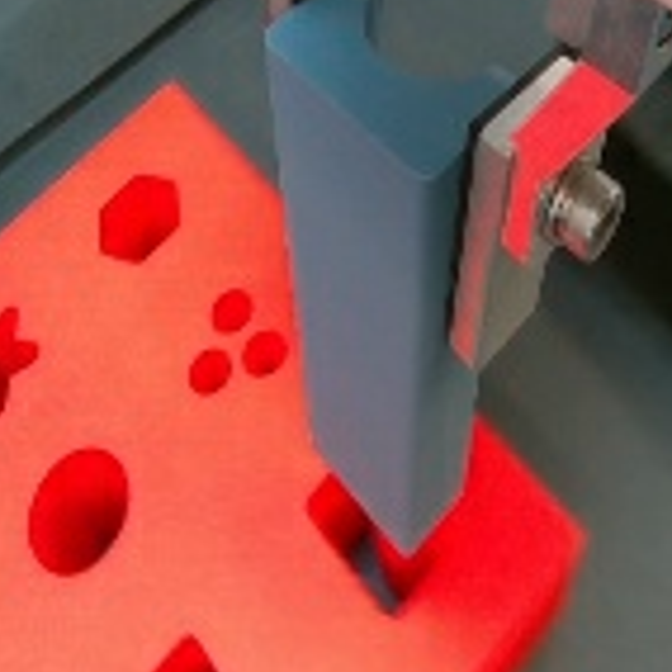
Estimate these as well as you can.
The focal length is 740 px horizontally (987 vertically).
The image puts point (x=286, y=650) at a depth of 0.22 metres.
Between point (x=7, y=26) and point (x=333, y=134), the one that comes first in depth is point (x=333, y=134).
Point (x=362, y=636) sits 0.22 metres from the camera.
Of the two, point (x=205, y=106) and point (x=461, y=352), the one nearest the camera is point (x=461, y=352).
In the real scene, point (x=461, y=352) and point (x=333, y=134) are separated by 0.04 metres, point to point.
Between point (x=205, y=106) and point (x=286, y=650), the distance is 0.25 metres.
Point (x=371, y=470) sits 0.17 metres from the camera.
